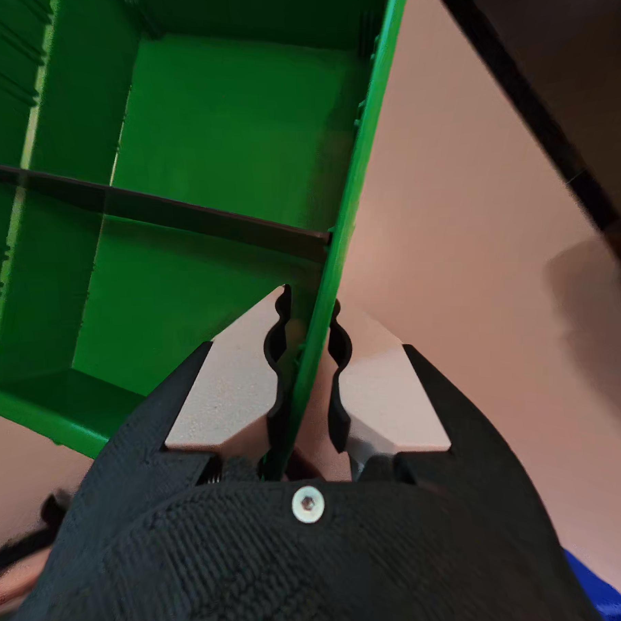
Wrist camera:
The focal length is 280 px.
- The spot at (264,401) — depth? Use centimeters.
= 7.3
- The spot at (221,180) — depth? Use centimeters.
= 19.1
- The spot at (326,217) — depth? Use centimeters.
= 17.9
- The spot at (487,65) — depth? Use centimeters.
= 22.2
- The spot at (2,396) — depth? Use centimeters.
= 16.8
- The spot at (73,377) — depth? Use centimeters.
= 20.3
